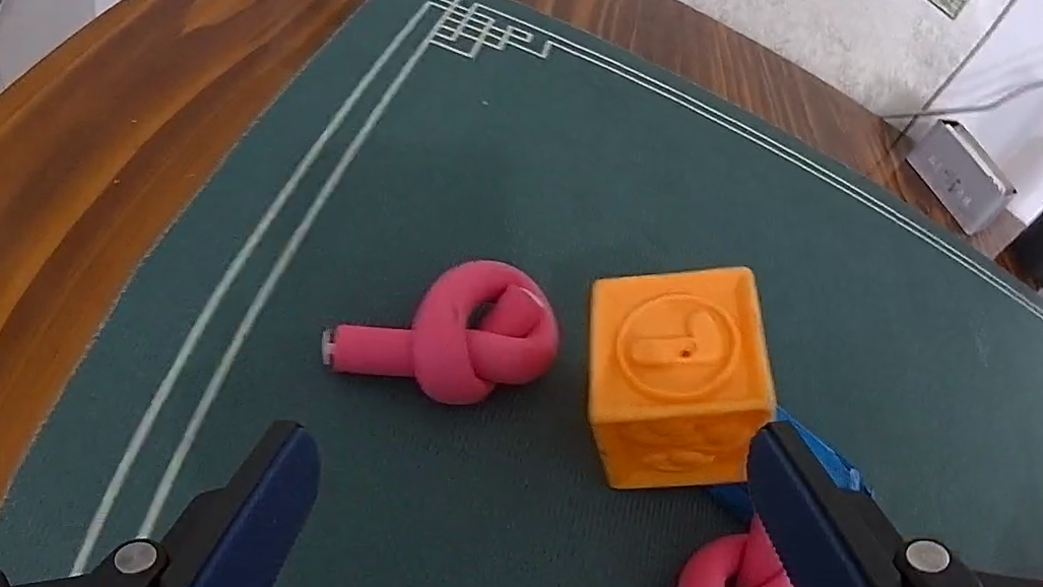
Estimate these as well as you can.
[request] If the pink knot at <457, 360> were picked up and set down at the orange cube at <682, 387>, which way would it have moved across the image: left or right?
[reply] right
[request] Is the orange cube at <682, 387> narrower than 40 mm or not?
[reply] no
